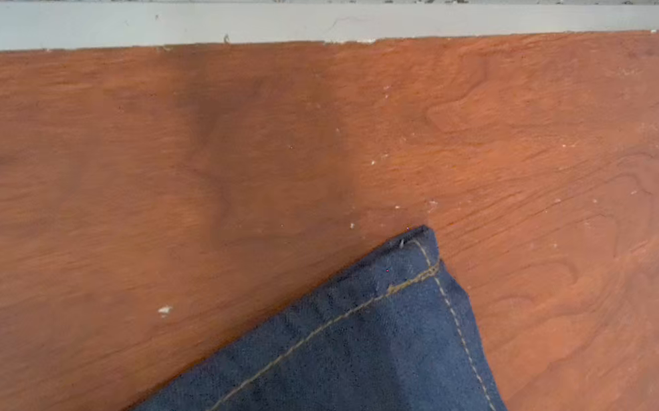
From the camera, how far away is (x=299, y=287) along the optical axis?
0.151 meters

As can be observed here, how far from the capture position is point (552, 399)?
20.3cm

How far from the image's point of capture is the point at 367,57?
17.7 centimetres

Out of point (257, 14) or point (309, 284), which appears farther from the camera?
point (257, 14)

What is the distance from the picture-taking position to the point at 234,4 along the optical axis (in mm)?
176

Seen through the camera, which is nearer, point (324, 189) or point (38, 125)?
point (38, 125)

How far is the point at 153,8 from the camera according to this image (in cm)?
16.2

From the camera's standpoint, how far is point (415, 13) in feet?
0.709

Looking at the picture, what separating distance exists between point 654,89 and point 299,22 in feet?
0.834

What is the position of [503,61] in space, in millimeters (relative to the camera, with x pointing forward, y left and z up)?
(215, -87, 67)

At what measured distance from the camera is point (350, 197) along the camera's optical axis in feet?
0.540

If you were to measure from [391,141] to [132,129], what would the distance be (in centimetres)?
9.1

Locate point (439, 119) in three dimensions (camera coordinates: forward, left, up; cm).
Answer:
(19.0, -4.8, 3.5)

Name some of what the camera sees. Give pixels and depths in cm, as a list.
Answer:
- leg hems (357, 291): 15.2 cm

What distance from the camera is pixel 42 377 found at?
11.7cm

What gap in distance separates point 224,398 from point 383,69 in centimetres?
12.5

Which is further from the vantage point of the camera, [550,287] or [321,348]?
[550,287]

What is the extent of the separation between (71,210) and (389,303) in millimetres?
99
